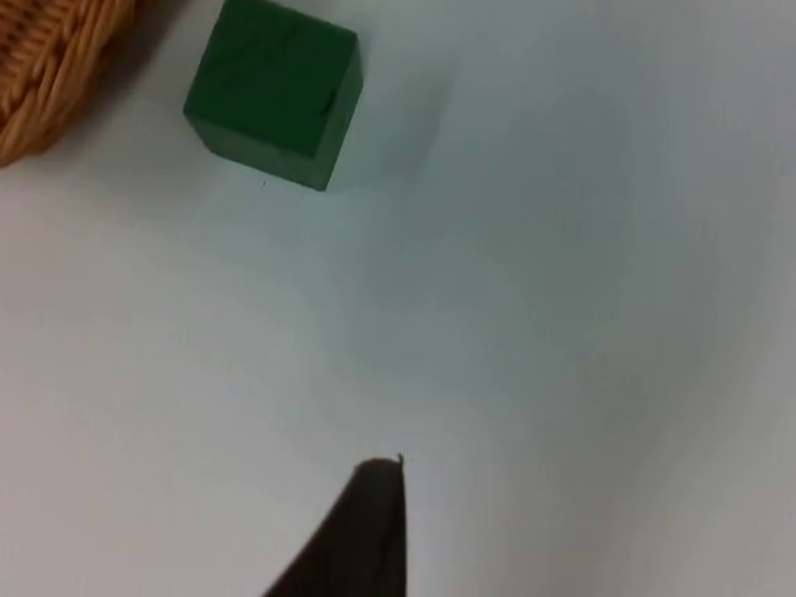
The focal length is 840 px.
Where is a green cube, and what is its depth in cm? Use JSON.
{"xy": [273, 86], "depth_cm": 29.9}
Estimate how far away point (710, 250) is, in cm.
34.8
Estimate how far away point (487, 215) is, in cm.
34.6
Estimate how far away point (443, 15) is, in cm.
35.8
